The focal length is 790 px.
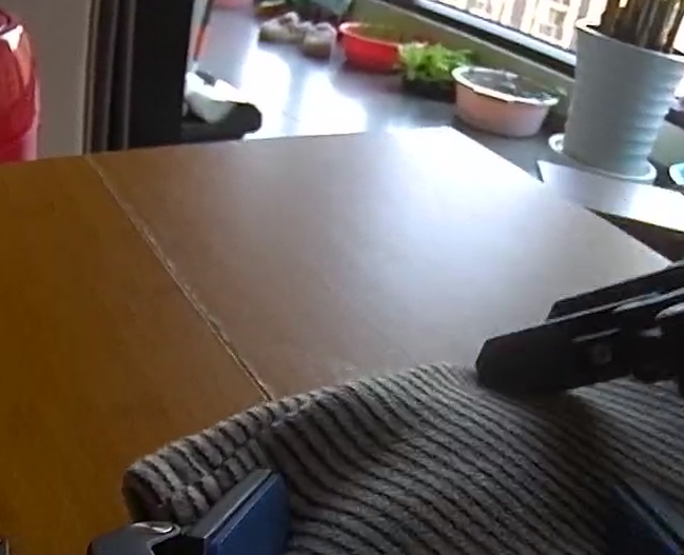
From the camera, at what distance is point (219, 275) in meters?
0.35

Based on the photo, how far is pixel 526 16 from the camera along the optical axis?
2776 mm

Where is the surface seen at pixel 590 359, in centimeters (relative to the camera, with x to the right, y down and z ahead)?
(5.3, 1.8, 16.3)

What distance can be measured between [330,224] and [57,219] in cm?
13.9

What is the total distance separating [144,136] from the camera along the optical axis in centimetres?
158.1

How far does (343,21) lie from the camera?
334.0cm

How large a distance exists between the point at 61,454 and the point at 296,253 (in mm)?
167

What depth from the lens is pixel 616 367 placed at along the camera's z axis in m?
0.16

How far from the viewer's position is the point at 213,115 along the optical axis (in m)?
1.97

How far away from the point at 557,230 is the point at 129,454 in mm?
295

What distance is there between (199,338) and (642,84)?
1.87 metres

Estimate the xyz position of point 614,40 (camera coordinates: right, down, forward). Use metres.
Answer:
(0.698, -0.628, 1.912)

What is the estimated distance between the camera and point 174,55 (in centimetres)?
156.7

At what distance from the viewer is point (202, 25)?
1924 millimetres

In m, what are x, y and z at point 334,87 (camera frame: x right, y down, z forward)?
(-0.033, -0.648, 2.655)

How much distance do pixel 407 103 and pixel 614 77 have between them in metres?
0.82

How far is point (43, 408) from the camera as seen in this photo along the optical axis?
253mm
